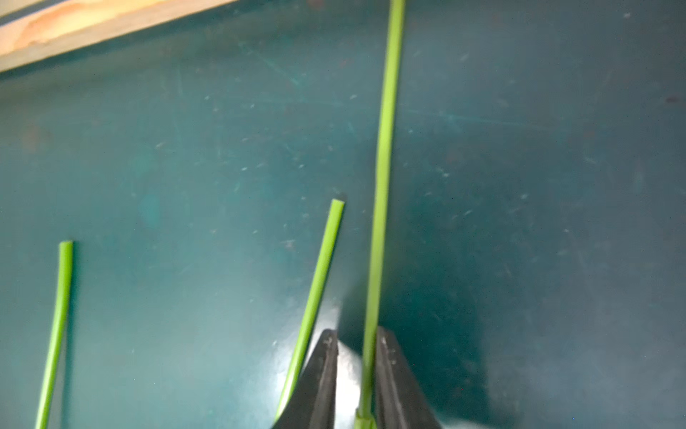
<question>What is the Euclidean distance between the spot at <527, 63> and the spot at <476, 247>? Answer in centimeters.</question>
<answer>6.5 centimeters</answer>
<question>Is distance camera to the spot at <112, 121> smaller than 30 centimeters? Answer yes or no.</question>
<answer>Yes</answer>
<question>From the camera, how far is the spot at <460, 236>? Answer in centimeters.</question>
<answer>9.2 centimeters</answer>
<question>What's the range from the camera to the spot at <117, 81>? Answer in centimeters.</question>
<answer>14.0 centimeters</answer>
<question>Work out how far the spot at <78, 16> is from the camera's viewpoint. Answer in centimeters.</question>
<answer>12.8 centimeters</answer>
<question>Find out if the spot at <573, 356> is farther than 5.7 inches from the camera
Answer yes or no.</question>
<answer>No</answer>
